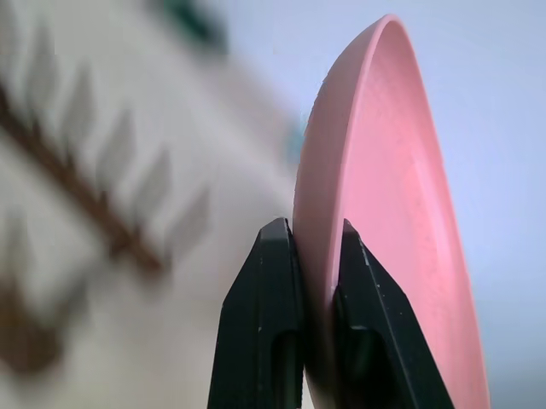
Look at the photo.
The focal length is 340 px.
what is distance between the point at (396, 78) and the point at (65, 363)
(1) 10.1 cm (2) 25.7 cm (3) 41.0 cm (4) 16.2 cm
(2) 25.7 cm

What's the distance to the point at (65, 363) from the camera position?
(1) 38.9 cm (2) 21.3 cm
(2) 21.3 cm

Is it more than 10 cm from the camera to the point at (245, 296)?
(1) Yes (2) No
(2) No

